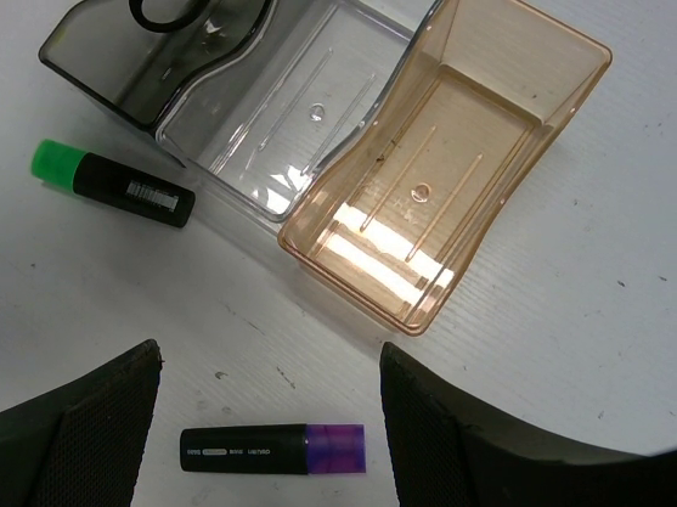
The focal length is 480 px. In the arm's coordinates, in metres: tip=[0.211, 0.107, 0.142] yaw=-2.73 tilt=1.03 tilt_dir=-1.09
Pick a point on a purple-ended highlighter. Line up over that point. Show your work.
Purple-ended highlighter: pixel (297, 449)
Where the gripper would land: (303, 357)
Gap right in the image: about -0.002 m
Gap up in the image: about -0.049 m
Image right, in the arm's axes = (cos(yaw), sin(yaw)) = (cos(-2.73), sin(-2.73)) = (-0.916, -0.400)
Image up, in the arm's axes = (-sin(yaw), cos(yaw)) = (0.400, -0.916)
Move = gap right * image right + gap up * image up = -0.002 * (-0.916, -0.400) + (-0.049) * (0.400, -0.916) = (-0.018, 0.046) m
Goal = tip + move = (0.211, 0.107) + (-0.018, 0.046) = (0.193, 0.153) m
Distance to move = sqrt((-0.018)^2 + 0.046^2) = 0.049 m
Lined up before moving (within 0.02 m)? 0.049 >= 0.02, so no
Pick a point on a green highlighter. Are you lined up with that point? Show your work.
Green highlighter: pixel (89, 175)
Where the gripper would land: (303, 357)
Gap right in the image: about -0.130 m
Gap up in the image: about 0.109 m
Image right, in the arm's axes = (cos(yaw), sin(yaw)) = (cos(-2.73), sin(-2.73)) = (-0.916, -0.400)
Image up, in the arm's axes = (-sin(yaw), cos(yaw)) = (0.400, -0.916)
Move = gap right * image right + gap up * image up = -0.130 * (-0.916, -0.400) + 0.109 * (0.400, -0.916) = (0.163, -0.048) m
Goal = tip + move = (0.211, 0.107) + (0.163, -0.048) = (0.374, 0.059) m
Distance to move = sqrt(0.163^2 + (-0.048)^2) = 0.170 m
Lined up (within 0.02 m)? 0.170 >= 0.02, so no
